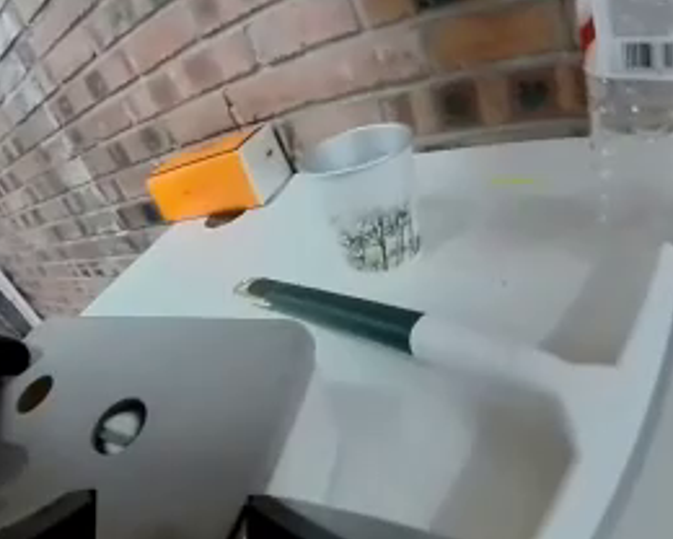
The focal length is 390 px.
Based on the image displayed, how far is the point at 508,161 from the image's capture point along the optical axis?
14.98 inches

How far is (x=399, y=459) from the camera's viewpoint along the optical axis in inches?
6.83

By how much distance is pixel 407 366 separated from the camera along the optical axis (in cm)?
21.5

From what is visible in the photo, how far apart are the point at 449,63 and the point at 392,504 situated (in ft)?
1.254

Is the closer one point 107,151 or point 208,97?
point 208,97

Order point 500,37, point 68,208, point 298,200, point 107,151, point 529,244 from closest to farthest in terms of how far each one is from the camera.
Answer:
point 529,244, point 500,37, point 298,200, point 107,151, point 68,208

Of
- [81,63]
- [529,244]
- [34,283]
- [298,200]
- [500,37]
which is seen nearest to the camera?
[529,244]

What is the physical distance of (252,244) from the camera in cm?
38.5

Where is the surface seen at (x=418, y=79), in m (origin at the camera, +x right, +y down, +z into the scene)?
(0.090, -0.190, 0.404)

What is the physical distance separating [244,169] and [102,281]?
694 millimetres

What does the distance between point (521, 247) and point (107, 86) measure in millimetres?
583

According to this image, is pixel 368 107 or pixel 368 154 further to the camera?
pixel 368 107

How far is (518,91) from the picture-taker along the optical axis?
1.252 feet

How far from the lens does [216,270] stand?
1.191ft

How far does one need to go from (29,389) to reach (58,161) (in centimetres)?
70.1

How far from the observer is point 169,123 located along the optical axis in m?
0.526

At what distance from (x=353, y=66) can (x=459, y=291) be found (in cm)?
28.1

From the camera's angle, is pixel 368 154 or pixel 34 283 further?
pixel 34 283

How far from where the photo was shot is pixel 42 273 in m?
1.017

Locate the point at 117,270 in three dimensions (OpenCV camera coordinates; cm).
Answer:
(-51.1, -0.4, 83.0)

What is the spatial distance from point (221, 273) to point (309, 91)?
0.240 metres

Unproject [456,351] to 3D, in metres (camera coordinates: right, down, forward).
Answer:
(0.055, 0.035, 0.182)

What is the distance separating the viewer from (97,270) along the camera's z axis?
0.871 meters
